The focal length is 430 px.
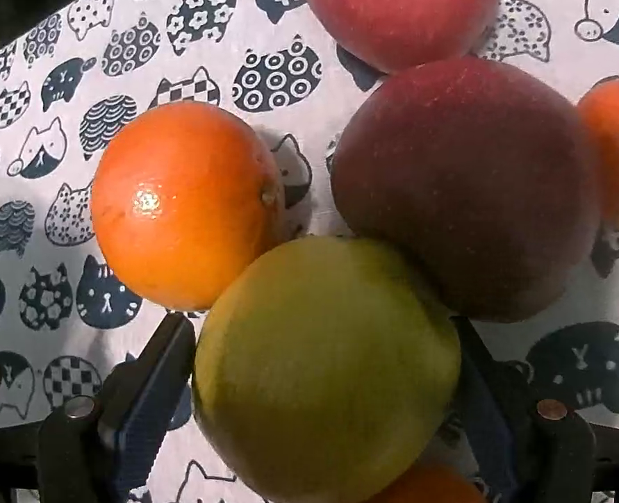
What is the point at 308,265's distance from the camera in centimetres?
9.2

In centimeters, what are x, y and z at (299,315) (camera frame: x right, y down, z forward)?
(-0.2, 1.3, 8.5)

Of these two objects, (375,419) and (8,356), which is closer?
(375,419)

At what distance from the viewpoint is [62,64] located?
0.710ft

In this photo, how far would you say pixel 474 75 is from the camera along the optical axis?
0.08m

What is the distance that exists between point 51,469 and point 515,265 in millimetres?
97

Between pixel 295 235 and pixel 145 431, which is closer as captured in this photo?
pixel 145 431

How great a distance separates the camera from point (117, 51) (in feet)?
0.67

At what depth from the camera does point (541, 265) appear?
81mm

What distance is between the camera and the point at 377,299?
0.277 feet

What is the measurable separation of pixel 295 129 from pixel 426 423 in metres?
0.12

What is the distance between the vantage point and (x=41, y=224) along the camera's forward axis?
0.20 meters

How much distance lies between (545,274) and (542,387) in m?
0.06

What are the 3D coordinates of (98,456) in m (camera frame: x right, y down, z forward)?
(-0.039, 0.038, 0.066)

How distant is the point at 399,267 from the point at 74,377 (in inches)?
6.38

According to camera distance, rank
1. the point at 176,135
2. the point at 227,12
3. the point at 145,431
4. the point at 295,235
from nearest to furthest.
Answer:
the point at 145,431
the point at 176,135
the point at 295,235
the point at 227,12

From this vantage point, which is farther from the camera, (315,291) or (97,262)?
(97,262)

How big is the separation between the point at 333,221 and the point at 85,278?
12.1 cm

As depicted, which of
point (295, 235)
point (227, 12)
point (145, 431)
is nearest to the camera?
point (145, 431)

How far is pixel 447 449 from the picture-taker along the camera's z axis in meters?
0.12

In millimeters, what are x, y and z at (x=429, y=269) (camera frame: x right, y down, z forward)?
(27, 4, 94)

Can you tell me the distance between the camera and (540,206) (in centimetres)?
7.7

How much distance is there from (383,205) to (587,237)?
4.8 centimetres
